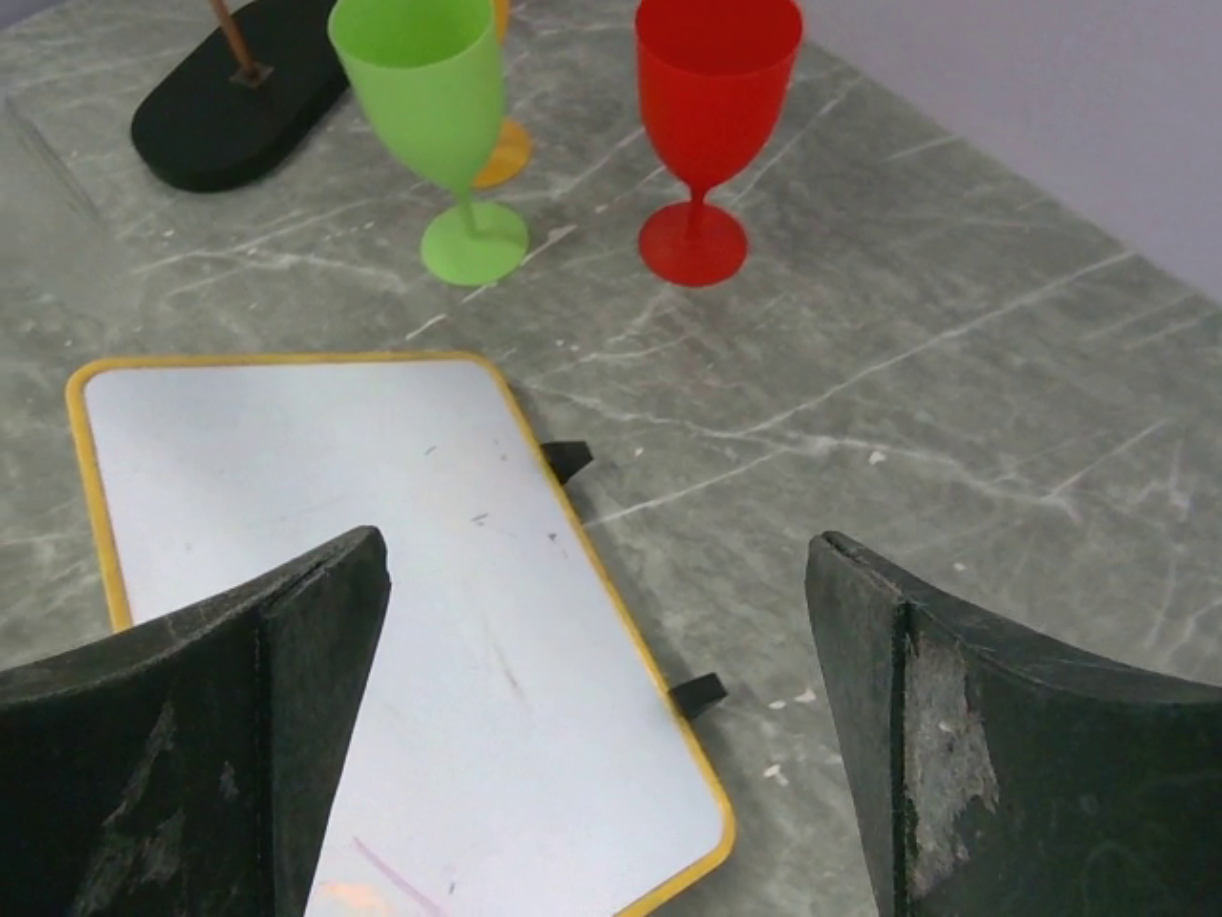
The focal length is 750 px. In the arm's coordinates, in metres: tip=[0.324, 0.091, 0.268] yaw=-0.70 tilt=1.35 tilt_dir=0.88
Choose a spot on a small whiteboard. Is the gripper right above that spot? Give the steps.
Small whiteboard: pixel (527, 778)
Where the gripper would land: (626, 703)
Gap right in the image ≈ -0.039 m
Gap up in the image ≈ -0.034 m
Image right, in the arm's axes = (cos(yaw), sin(yaw)) = (cos(-0.70), sin(-0.70)) = (0.765, -0.644)
Image up, in the arm's axes = (-sin(yaw), cos(yaw)) = (0.644, 0.765)
Move = gap right * image right + gap up * image up = -0.039 * (0.765, -0.644) + (-0.034) * (0.644, 0.765) = (-0.052, -0.001) m
New position = tip + move = (0.324, 0.091) + (-0.052, -0.001) = (0.272, 0.090) m
Length of the move = sqrt((-0.052)^2 + (-0.001)^2) = 0.052 m
Lined up (within 0.02 m)? 0.052 >= 0.02, so no
